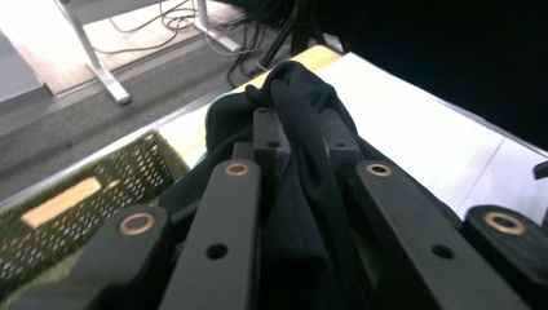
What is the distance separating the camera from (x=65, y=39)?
1.831m

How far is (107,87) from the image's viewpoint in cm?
151.5

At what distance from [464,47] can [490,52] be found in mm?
96

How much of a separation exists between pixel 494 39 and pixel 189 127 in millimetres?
1158

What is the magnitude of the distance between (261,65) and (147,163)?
147.6 centimetres

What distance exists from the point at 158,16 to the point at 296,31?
1.137 meters

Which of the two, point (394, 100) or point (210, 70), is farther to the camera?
point (210, 70)

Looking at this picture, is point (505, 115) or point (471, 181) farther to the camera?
point (505, 115)

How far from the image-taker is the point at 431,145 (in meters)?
0.555

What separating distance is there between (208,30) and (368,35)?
3.739ft

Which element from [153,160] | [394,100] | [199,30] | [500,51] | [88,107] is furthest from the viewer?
[199,30]

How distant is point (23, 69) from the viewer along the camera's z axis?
4.555 ft

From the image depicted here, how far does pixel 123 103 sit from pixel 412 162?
4.826ft

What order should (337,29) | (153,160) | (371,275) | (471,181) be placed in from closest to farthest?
(371,275) → (153,160) → (471,181) → (337,29)

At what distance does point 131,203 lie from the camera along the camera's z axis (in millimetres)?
424

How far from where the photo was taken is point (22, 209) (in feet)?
1.018

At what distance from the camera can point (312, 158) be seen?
9.2 cm

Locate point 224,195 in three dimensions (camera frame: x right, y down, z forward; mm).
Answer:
(-12, 10, 71)

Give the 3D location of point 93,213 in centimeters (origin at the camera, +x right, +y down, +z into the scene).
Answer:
(-24.8, 8.2, 38.4)

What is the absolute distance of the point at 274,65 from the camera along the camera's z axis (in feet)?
5.909

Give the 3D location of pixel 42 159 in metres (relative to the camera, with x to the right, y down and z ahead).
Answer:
(-1.037, 0.023, 1.247)

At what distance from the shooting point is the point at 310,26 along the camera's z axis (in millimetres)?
1709

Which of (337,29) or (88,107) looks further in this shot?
(337,29)
